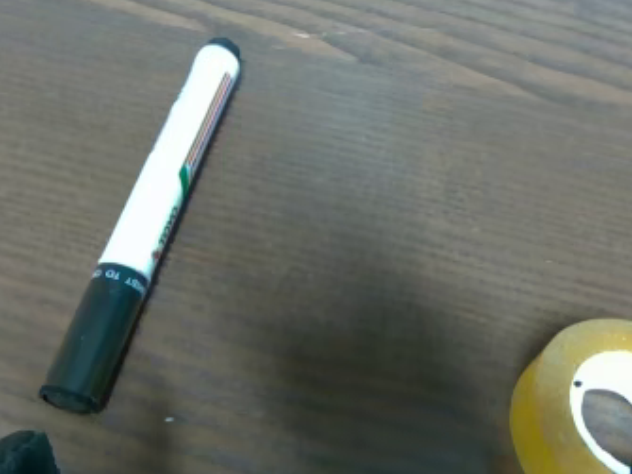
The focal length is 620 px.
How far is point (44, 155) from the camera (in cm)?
20.5
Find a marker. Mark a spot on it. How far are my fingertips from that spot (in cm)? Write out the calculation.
Where the fingertips would meet: at (329, 469), depth ≈ 9.5 cm
Marker: at (82, 374), depth ≈ 15.7 cm
Ahead = object depth - fingertip depth = 15.7 - 9.5 = 6.2 cm
Right of the fingertips ≈ -6.4 cm
Down from the fingertips ≈ -0.2 cm
Total distance = √(ahead² + right² + down²) = √(6.2² + (-6.4)² + (-0.2)²) = 8.9 cm
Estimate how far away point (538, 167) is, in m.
0.224
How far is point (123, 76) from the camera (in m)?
0.229
